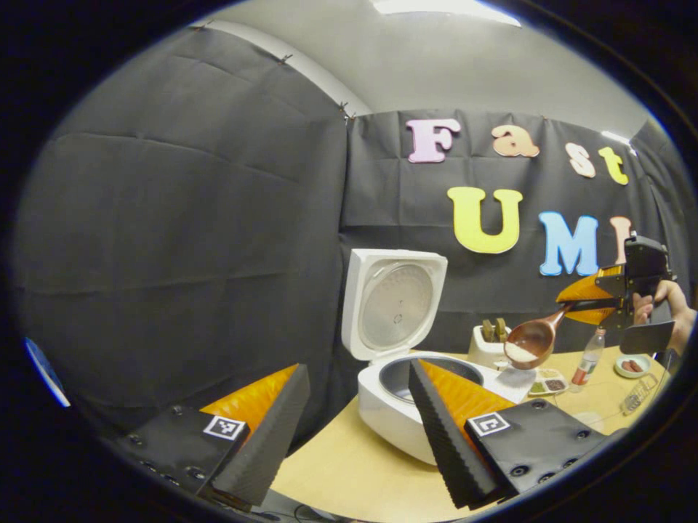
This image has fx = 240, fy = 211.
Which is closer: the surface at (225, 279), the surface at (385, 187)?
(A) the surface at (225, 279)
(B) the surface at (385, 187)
(A) the surface at (225, 279)
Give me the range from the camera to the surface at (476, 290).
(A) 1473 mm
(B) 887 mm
(B) 887 mm
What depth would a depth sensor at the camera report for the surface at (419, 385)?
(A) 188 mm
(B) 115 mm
(B) 115 mm
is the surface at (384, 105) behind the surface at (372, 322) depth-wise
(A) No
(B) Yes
(B) Yes
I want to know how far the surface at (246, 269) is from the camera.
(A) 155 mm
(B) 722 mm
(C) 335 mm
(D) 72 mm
(B) 722 mm
